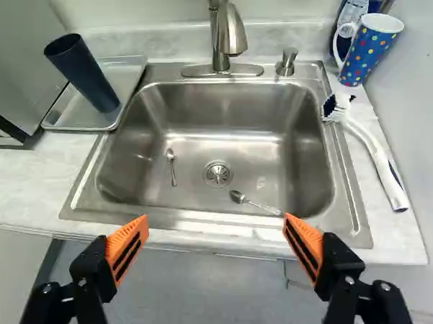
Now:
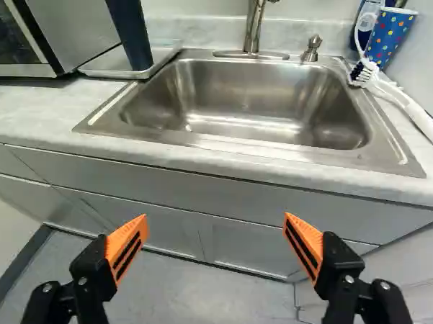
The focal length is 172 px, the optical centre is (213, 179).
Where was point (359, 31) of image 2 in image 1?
[339, 37]
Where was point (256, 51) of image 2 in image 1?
[227, 68]
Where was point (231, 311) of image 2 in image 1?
[232, 290]
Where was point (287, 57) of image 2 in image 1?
[262, 71]
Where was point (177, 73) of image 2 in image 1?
[146, 99]
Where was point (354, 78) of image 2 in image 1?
[326, 115]
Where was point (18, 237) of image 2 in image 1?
[34, 255]
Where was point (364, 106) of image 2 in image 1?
[333, 151]
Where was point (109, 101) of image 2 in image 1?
[84, 169]
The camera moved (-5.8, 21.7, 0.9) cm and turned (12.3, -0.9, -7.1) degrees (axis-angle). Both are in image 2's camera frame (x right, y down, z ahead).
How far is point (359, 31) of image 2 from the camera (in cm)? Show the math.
In image 1: (339, 37)
Lens distortion: too large to triangulate
Depth ≈ 50.2 cm
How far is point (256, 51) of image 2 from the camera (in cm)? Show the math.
In image 1: (227, 68)
Lens distortion: small
With the camera's turn undone = (227, 68) rotated by (-12.3, 0.9, 7.1) degrees = (238, 117)
Disparity in y = 117 - 51 = 66 px
Pixels from centre = 117 - 179 = -62 px
Depth = (focal length × move down - pixels from centre × move ahead) / disparity = (172 × 21.7 - (-62) × 0.9) / 66 = (3732.4 - (-55.8)) / 66 = 3788.2 / 66 = 57.4 cm
